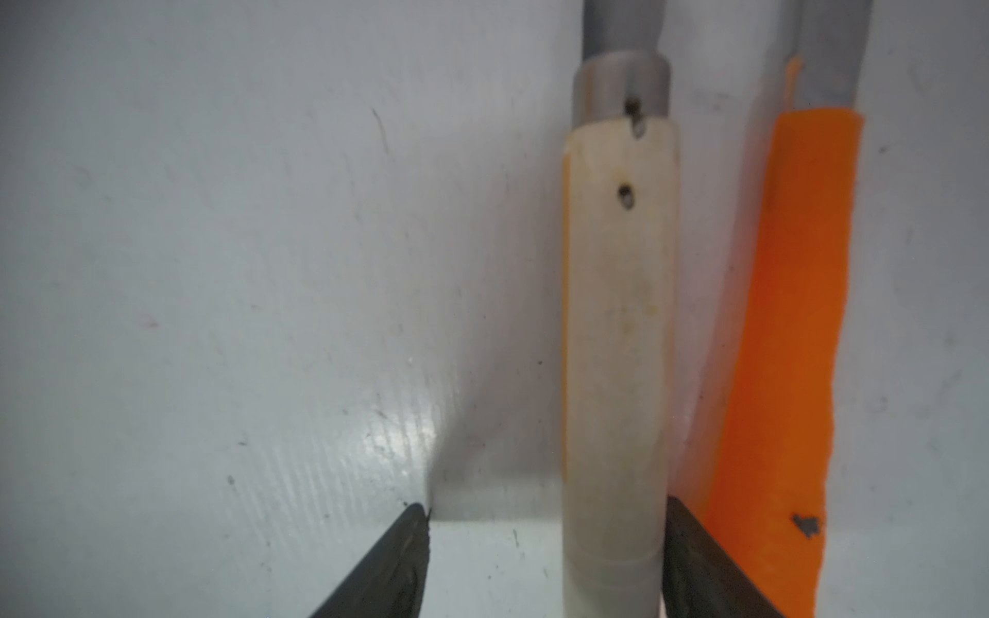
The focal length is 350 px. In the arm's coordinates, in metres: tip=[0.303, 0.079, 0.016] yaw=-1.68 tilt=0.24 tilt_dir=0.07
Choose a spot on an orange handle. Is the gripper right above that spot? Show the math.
Orange handle: at (770, 473)
Going straight down, the gripper lands at: (521, 515)
Error right in the picture: about 0.053 m
Error up in the picture: about 0.024 m
Picture right, in the arm's axes = (cos(yaw), sin(yaw)) = (cos(-1.68), sin(-1.68)) = (-0.109, -0.994)
Picture up, in the arm's axes = (-sin(yaw), cos(yaw)) = (0.994, -0.109)
Move = error right * picture right + error up * picture up = 0.053 * (-0.109, -0.994) + 0.024 * (0.994, -0.109) = (0.018, -0.055) m
Goal = tip + move = (0.303, 0.079) + (0.018, -0.055) = (0.321, 0.024) m
Length of the move = sqrt(0.018^2 + (-0.055)^2) = 0.058 m
Lined up (within 0.02 m)? 0.058 >= 0.02, so no
